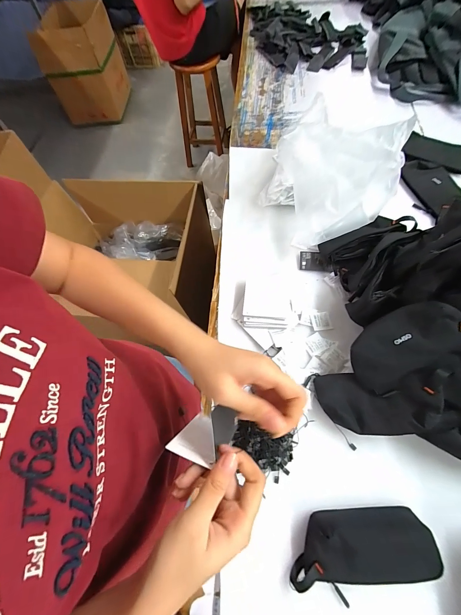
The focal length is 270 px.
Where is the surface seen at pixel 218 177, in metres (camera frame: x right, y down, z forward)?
(-0.059, -0.673, 1.392)

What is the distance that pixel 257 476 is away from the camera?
234mm

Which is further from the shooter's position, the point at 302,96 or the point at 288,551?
the point at 302,96

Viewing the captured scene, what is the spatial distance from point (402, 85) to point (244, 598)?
1.521m

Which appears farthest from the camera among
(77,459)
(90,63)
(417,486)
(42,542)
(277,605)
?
(90,63)

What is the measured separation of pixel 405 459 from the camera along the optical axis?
0.453 m

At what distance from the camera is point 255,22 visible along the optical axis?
4.375 feet

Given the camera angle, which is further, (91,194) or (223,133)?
(223,133)

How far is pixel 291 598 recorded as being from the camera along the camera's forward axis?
0.378 metres

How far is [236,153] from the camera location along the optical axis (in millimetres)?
856

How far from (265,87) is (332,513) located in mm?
1359

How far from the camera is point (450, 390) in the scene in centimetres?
44.3

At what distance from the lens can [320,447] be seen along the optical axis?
47.2 centimetres

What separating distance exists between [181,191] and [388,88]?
2.862 ft

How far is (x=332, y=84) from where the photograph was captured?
1101mm

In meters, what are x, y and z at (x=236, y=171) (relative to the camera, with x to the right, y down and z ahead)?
(0.017, -0.406, 0.806)

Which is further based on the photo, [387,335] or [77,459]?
[387,335]

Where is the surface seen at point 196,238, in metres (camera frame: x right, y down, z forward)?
(-0.143, -0.295, 1.147)

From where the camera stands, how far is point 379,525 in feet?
1.273

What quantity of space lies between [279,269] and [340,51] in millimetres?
1196

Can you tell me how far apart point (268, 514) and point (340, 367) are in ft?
0.923

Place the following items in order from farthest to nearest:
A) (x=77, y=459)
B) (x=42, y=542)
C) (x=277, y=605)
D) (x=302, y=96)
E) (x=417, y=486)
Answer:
(x=302, y=96) → (x=417, y=486) → (x=277, y=605) → (x=77, y=459) → (x=42, y=542)

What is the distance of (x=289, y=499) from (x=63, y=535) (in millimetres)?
373
